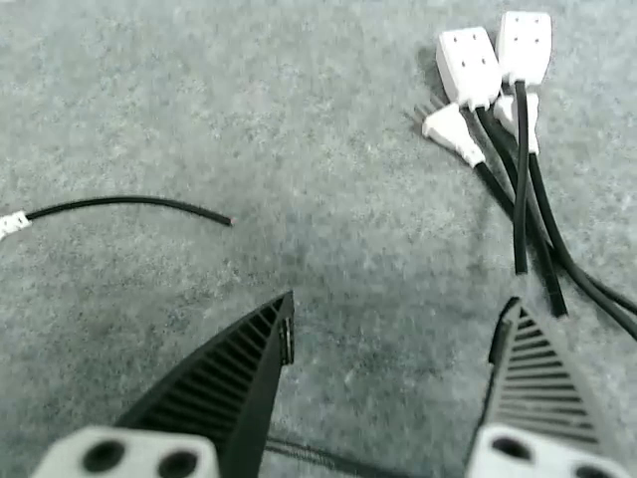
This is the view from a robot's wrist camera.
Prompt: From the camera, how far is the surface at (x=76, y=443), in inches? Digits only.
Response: 2.8

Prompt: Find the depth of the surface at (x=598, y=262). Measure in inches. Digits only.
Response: 8.6

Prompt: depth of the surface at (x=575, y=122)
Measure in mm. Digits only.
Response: 262

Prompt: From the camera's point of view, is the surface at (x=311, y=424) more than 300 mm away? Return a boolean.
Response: false

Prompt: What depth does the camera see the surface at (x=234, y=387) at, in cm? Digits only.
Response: 9.4

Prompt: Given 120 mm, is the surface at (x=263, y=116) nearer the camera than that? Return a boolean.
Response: false

